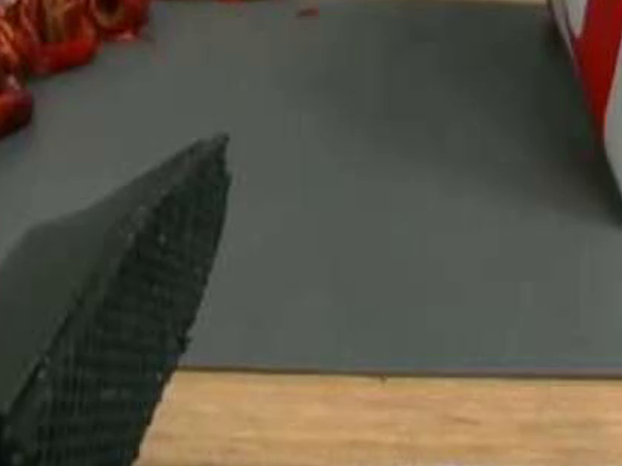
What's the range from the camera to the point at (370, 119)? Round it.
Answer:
35 cm.
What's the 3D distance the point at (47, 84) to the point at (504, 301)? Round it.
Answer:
27 cm.
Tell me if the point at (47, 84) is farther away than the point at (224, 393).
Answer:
Yes.
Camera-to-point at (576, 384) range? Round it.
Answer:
19 cm.
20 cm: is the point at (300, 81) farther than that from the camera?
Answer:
Yes.
